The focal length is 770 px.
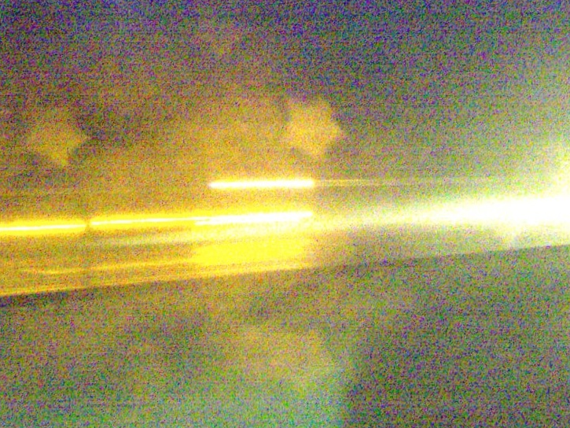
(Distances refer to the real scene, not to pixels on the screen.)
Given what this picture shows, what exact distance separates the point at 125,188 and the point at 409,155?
98.9 ft

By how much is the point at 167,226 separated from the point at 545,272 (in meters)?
12.7

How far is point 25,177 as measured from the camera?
1450 cm

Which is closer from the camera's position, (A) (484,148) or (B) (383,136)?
(B) (383,136)

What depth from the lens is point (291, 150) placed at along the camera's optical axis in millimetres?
39994

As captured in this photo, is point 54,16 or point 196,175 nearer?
point 196,175

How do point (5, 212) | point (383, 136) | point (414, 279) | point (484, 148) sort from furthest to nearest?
point (484, 148), point (383, 136), point (5, 212), point (414, 279)

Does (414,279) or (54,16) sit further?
(54,16)

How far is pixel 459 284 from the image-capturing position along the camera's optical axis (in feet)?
11.9

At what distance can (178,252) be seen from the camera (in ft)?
53.5

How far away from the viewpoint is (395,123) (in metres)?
45.0

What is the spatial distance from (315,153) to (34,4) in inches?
627

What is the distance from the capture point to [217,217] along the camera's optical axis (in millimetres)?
16876

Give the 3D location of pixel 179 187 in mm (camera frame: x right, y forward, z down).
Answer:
(-2219, 16290, -537)

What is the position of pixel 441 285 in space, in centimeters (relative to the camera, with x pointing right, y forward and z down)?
(70, 359, 30)

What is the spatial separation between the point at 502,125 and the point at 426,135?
7125mm

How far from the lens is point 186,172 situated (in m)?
16.4

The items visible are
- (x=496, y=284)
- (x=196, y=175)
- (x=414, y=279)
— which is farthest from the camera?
(x=196, y=175)

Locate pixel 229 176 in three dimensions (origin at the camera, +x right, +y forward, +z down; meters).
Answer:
(-1.22, 17.02, -0.80)

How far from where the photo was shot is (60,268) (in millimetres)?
14808

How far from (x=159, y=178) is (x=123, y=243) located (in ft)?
4.81

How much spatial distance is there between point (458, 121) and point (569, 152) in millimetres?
8064

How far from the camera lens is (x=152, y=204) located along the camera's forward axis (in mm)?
15996
